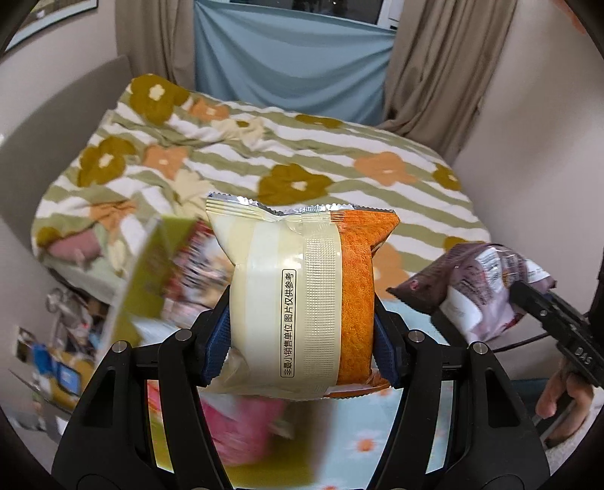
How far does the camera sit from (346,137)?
0.97 metres

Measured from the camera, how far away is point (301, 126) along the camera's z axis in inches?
39.05

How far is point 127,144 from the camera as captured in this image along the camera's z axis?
0.71 metres

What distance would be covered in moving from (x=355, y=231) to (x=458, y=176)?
1.48 meters

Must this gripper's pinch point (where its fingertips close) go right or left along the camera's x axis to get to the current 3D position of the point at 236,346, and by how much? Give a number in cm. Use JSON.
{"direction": "left", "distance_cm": 2.6}

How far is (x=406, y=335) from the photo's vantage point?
0.07 metres

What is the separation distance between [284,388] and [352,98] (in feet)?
5.00

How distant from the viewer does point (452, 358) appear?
6.1cm

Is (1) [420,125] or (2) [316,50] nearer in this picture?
(2) [316,50]

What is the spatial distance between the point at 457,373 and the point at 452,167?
157.9cm

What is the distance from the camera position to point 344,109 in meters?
1.34

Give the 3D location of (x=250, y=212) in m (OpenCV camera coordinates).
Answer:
(-0.024, -0.008, 0.106)

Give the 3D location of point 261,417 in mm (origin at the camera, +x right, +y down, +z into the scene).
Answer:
(-34, 159, 148)

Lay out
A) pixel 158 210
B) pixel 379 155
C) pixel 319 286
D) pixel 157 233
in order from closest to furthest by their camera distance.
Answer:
pixel 319 286, pixel 157 233, pixel 158 210, pixel 379 155

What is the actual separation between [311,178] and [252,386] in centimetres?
79.0

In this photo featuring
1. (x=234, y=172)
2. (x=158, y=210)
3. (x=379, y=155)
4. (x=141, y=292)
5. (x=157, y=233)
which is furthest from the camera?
(x=379, y=155)

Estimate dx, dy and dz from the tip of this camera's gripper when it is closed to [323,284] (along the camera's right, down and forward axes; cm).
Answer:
(0.9, -1.4, -4.3)

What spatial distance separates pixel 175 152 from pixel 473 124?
1.59 metres

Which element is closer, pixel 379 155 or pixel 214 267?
pixel 214 267

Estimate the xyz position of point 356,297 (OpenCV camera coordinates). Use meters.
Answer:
(0.022, 0.027, 0.088)

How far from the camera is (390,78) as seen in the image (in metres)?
1.02

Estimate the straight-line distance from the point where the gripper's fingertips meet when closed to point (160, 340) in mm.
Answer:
125

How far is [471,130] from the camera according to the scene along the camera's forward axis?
103.1 cm

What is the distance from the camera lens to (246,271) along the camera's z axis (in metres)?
0.09

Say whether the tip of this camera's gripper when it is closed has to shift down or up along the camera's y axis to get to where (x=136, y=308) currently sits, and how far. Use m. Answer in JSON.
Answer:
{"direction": "down", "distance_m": 0.066}

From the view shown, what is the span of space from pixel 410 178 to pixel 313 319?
98.5 centimetres
